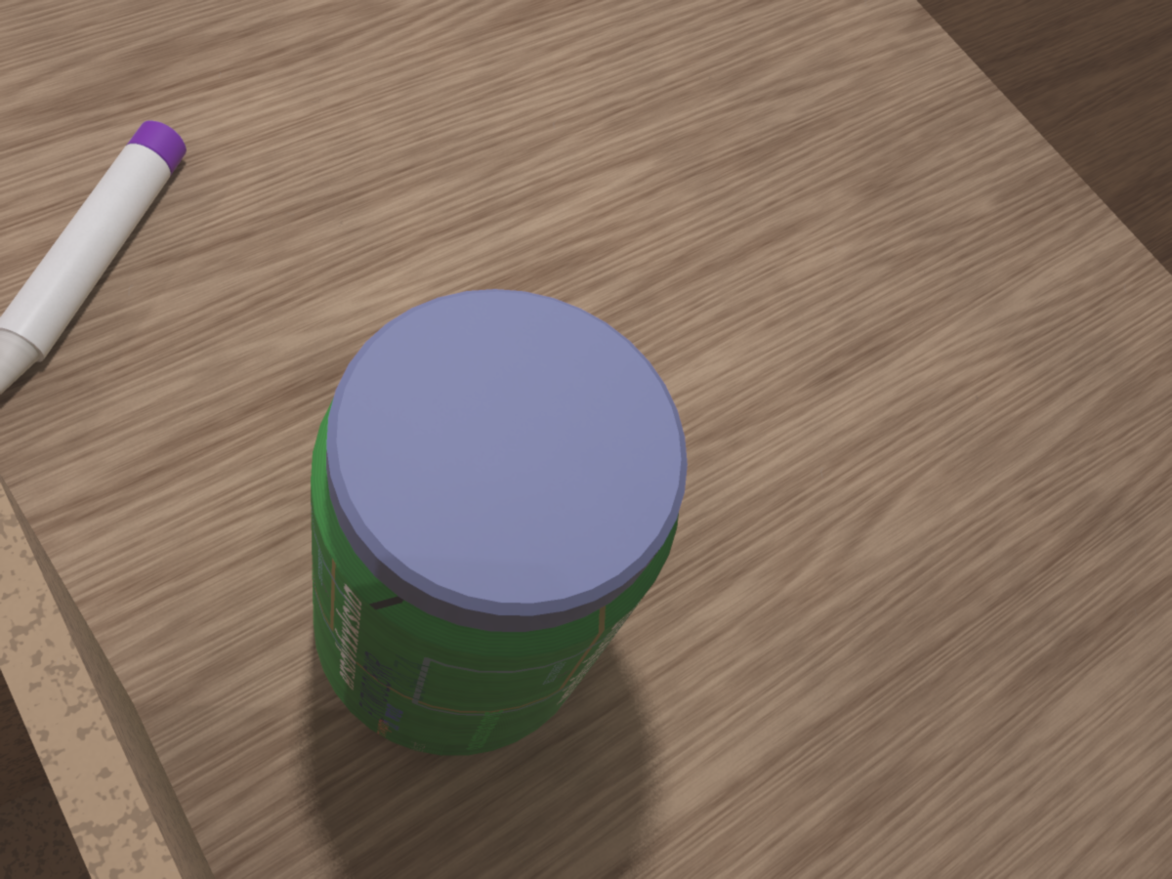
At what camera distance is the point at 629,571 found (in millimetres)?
241

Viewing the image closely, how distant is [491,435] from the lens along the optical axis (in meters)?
0.248

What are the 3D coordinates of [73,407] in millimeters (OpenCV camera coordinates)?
(-163, -10, 367)

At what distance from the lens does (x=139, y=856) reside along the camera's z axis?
6.33 inches

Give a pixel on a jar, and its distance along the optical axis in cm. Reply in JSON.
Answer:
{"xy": [486, 515], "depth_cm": 23.9}

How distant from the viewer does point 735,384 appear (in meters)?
0.422

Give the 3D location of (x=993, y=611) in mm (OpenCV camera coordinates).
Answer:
(142, 60, 401)

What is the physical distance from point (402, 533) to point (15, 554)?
76mm

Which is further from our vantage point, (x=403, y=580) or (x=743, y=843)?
(x=743, y=843)

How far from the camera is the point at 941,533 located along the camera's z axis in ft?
1.348

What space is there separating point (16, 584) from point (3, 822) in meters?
0.171

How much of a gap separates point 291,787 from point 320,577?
0.287ft

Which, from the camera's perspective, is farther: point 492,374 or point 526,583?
point 492,374

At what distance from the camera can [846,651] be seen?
0.383m

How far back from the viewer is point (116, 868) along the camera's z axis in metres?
0.159

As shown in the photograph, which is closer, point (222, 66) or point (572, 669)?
point (572, 669)

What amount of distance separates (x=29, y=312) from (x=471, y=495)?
198mm

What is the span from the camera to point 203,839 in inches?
12.55
